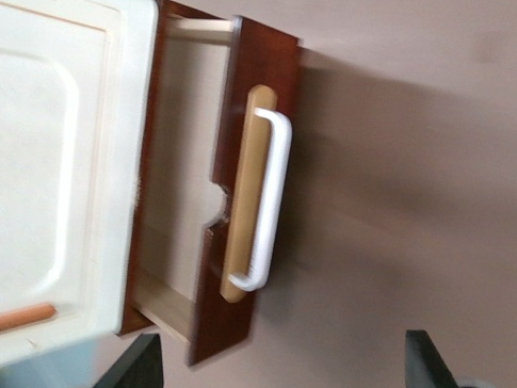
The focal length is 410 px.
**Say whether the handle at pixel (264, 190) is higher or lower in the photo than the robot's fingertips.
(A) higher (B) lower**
A

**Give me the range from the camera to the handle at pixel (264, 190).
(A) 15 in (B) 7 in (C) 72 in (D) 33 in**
A

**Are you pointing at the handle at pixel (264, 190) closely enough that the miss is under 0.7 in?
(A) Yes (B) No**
B

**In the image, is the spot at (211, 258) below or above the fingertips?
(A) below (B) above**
B

